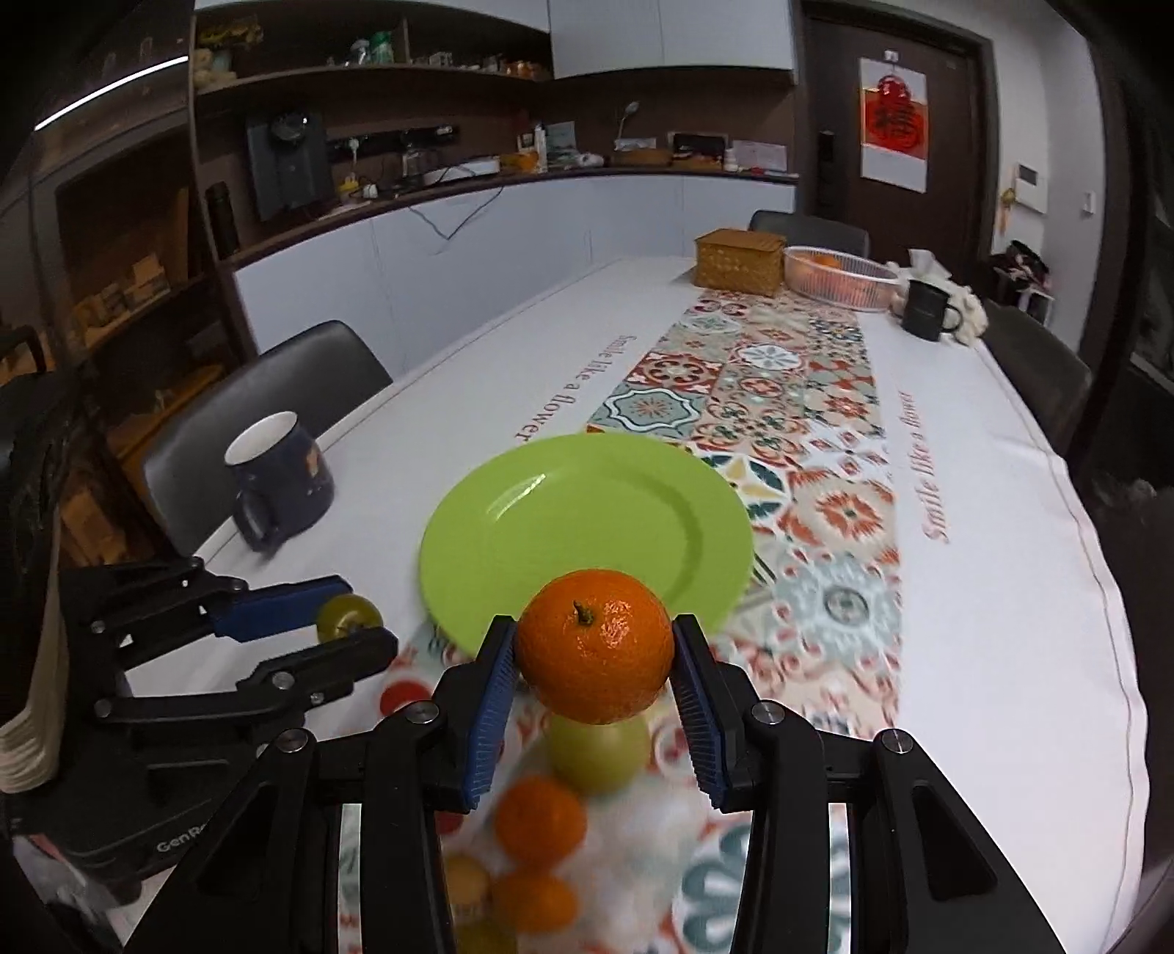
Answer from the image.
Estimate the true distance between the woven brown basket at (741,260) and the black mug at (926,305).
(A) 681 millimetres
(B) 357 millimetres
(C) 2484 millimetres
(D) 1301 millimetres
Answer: B
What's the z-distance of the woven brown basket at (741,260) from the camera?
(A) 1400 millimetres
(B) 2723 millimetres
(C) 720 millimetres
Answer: C
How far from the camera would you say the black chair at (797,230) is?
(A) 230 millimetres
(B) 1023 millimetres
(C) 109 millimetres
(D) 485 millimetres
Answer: B
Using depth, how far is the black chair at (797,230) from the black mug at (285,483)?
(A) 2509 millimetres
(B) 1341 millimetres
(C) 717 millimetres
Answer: B
